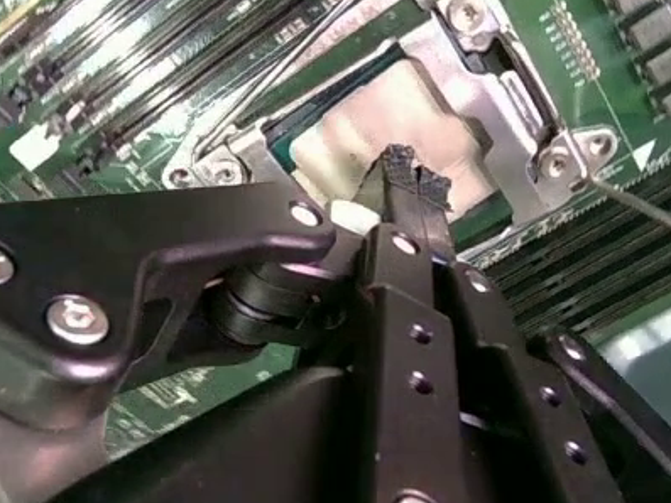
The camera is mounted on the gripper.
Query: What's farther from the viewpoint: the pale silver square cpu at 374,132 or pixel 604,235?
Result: Pixel 604,235 sits farther back.
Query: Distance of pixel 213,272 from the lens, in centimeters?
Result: 9.9 centimeters.
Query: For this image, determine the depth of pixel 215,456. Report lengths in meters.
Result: Approximately 0.068 meters.
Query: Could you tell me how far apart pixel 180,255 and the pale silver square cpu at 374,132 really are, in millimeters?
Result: Close to 82 millimeters.
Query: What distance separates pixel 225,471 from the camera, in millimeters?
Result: Roughly 67 millimeters.
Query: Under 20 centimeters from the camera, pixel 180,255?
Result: yes
